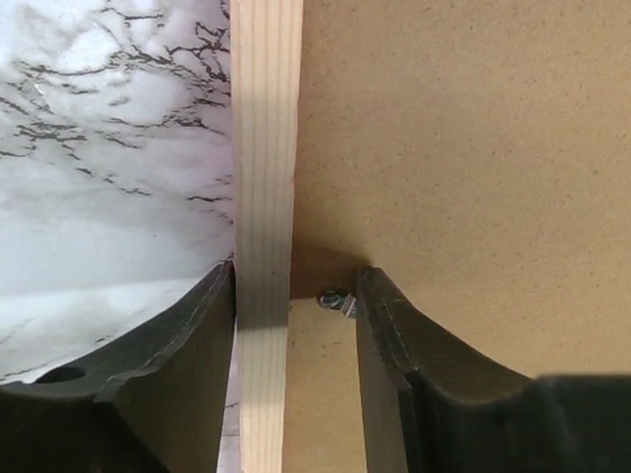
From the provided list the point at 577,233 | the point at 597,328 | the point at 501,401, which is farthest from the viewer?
the point at 597,328

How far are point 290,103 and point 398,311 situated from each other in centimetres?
5.3

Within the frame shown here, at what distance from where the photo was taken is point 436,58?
0.408 feet

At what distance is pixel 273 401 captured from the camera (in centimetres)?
17.5

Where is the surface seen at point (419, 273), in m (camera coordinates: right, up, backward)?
(0.033, -0.011, -0.162)

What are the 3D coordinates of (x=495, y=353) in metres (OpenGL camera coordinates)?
(0.065, -0.042, -0.186)

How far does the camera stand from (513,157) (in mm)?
143

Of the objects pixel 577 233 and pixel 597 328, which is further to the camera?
pixel 597 328

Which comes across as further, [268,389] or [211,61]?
[268,389]

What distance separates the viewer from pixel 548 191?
0.495 feet

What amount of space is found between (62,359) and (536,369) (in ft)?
0.546

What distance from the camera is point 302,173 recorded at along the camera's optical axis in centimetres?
13.7

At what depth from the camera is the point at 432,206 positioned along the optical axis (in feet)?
0.486

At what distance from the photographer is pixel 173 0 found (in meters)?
0.113

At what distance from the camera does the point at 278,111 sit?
0.391 feet

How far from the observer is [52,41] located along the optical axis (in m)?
0.114

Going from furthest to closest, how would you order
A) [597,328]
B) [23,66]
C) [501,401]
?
[597,328]
[23,66]
[501,401]

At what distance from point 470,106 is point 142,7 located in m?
0.083

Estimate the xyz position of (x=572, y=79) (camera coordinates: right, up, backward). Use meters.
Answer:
(0.068, 0.041, -0.132)

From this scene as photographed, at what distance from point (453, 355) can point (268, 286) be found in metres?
0.071

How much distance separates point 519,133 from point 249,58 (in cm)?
7.6

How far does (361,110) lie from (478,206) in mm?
48
